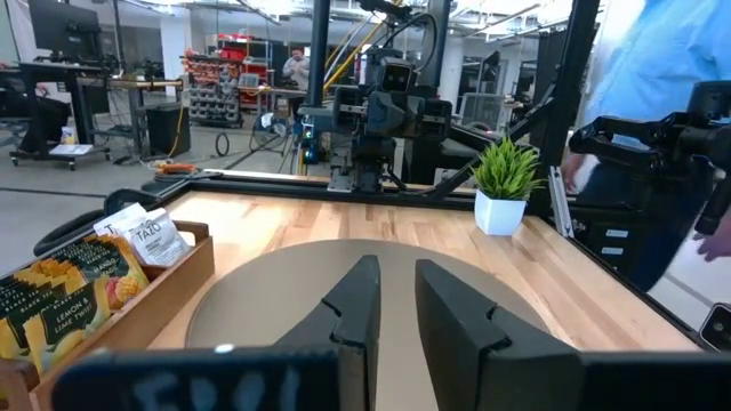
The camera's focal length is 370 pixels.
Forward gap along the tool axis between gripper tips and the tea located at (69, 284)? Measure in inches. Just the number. 5.9
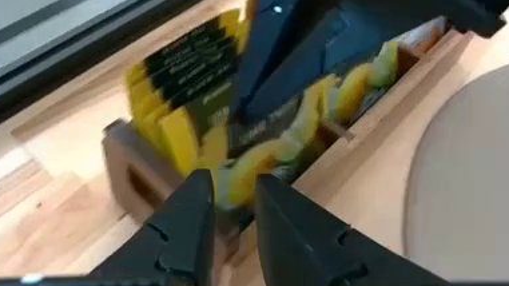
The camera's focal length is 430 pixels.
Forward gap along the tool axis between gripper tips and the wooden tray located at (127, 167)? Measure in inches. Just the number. 2.5
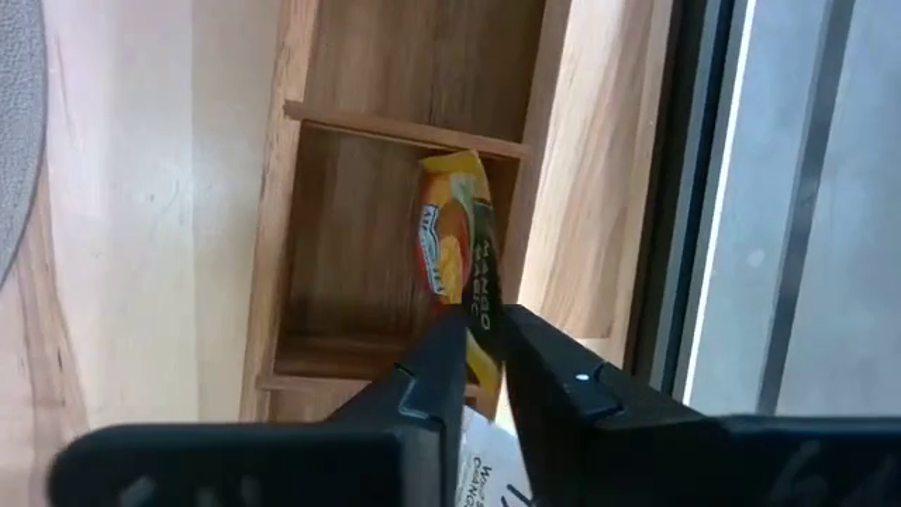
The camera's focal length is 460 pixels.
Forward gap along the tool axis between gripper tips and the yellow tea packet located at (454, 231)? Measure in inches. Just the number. 1.0
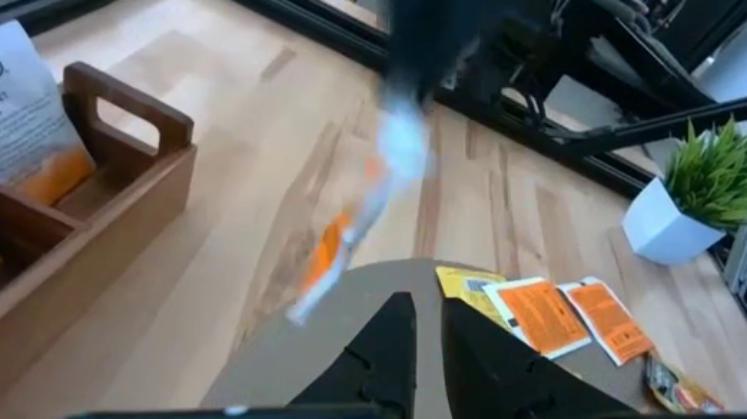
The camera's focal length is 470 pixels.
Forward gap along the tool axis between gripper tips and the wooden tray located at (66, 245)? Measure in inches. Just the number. 3.1
